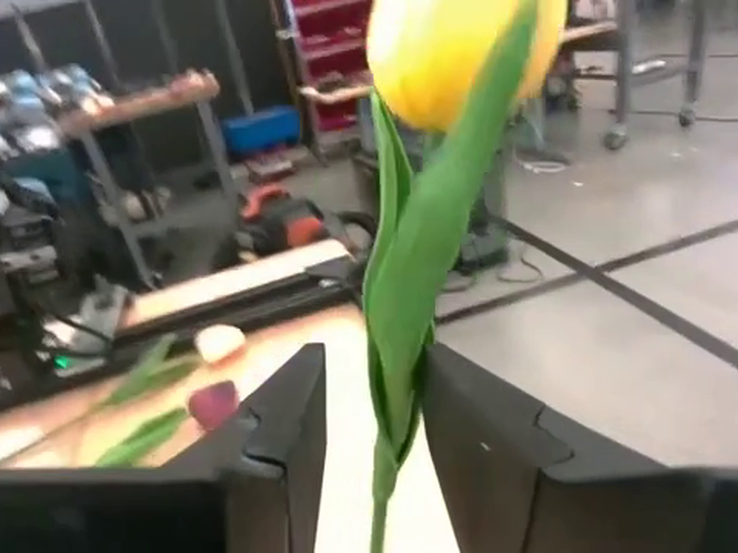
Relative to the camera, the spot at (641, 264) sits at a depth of 209 centimeters.
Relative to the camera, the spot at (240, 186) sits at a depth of 383 centimeters.
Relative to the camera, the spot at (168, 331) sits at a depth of 56 centimeters.
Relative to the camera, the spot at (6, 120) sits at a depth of 208 centimeters.
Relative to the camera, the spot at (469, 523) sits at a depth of 8 centimeters.
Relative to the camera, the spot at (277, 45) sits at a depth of 414 centimeters.
